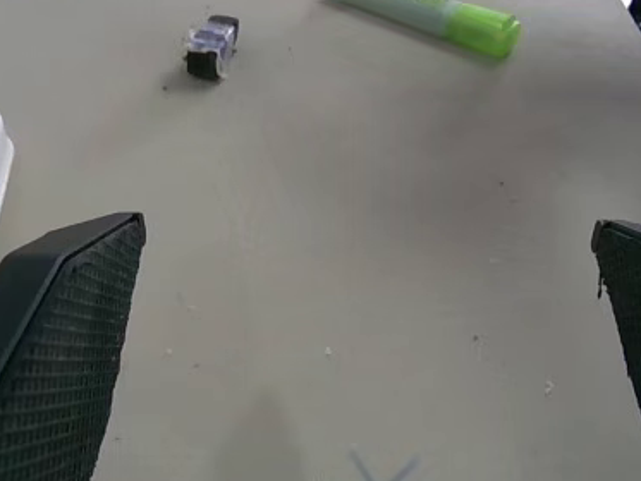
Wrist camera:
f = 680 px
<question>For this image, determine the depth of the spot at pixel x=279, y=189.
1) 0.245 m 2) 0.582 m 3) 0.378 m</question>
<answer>1</answer>
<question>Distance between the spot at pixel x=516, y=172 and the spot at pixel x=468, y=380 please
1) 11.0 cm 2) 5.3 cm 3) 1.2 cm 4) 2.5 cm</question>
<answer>1</answer>
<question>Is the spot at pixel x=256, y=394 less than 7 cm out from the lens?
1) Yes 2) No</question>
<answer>2</answer>
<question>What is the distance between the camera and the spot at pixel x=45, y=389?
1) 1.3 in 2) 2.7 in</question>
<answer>2</answer>
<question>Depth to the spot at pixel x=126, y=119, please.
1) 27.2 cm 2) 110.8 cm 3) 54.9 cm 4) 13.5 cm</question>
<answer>1</answer>
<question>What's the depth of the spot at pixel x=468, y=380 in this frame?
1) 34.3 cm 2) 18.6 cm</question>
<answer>2</answer>
